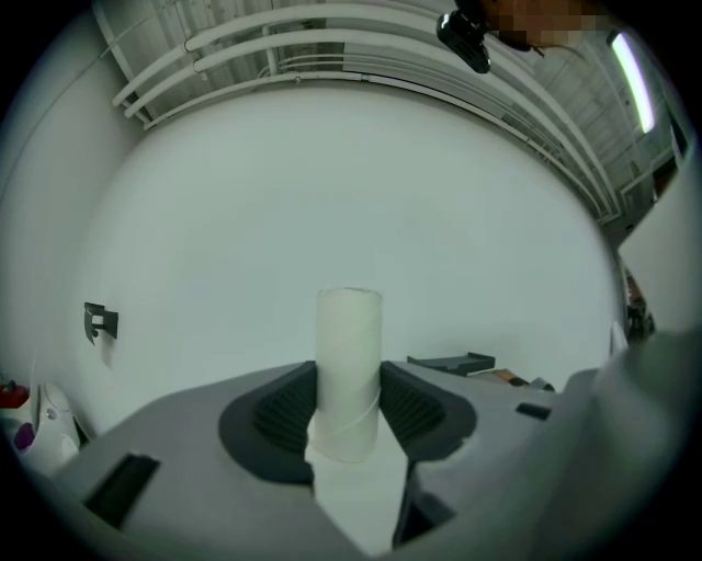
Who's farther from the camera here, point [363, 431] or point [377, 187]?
point [377, 187]
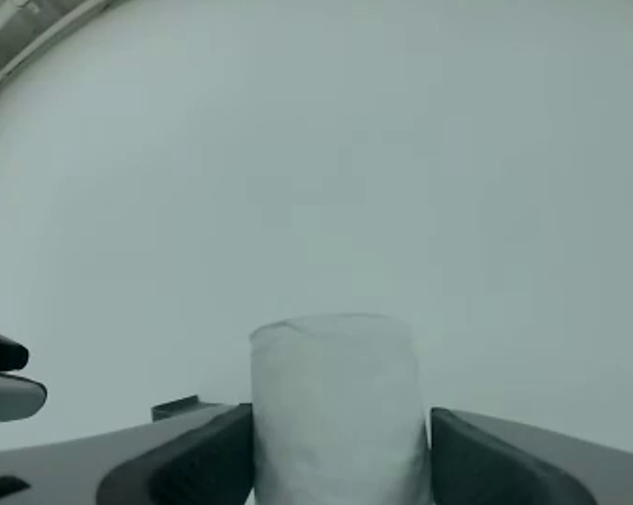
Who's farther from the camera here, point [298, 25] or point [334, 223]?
point [298, 25]
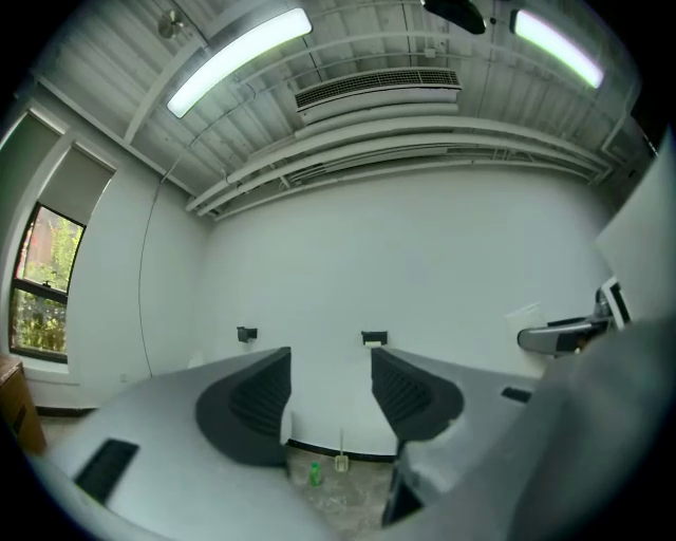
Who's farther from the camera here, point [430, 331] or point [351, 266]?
point [351, 266]
